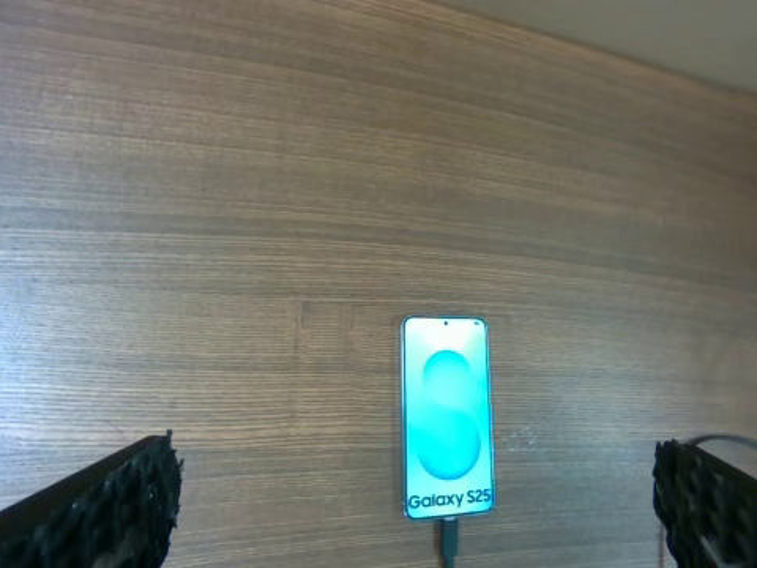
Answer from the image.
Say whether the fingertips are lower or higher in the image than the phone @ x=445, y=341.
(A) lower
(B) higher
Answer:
A
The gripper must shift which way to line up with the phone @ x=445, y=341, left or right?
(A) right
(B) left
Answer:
A
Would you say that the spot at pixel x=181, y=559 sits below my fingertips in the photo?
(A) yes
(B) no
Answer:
A
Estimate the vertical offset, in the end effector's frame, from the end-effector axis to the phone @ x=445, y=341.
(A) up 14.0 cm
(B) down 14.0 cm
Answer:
B
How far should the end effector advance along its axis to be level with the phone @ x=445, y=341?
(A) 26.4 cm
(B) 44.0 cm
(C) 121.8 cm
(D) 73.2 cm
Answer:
A
